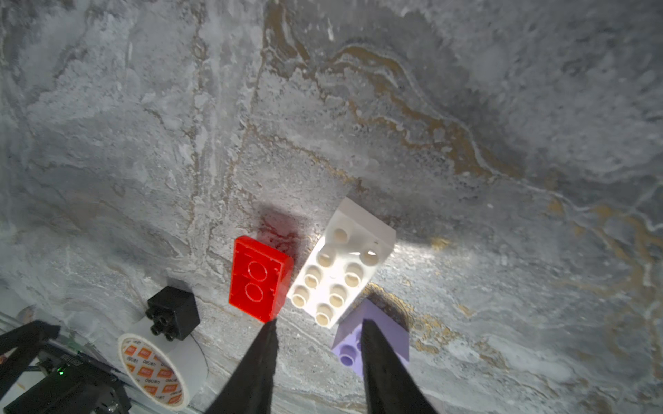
1. the camera and the lilac brick seen at (396, 333) more than 3 inches apart? Yes or no?
Yes.
2. Find the depth of the white brick seen at (341, 267).
4.7 inches.
3. In terms of distance from the camera, does point (172, 169) exceed point (218, 389)? Yes or no?
No.
